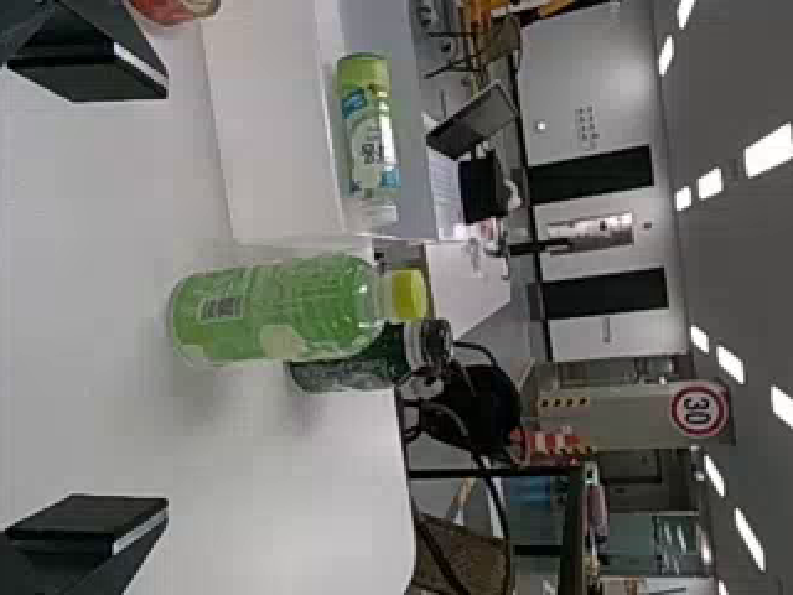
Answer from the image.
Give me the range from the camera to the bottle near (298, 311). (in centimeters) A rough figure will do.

30 cm.

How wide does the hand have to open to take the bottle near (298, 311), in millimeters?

58 mm.

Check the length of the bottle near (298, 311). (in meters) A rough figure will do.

0.16 m.

